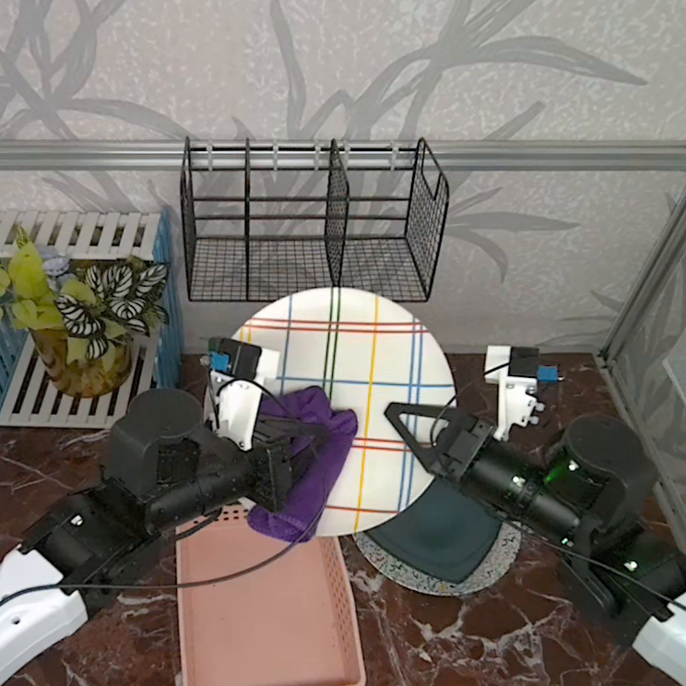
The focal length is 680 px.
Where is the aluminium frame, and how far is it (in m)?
(307, 153), 0.938 m
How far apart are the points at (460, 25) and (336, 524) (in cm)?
65.2
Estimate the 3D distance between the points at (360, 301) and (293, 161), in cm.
36.1
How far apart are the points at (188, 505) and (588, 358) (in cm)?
95.6
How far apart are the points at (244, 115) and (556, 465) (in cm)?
65.8
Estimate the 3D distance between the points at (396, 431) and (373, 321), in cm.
11.8
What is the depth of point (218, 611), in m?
0.914
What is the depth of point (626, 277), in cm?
115.8
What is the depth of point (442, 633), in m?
0.904
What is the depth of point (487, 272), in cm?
115.3
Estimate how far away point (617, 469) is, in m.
0.503
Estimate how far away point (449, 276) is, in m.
1.159
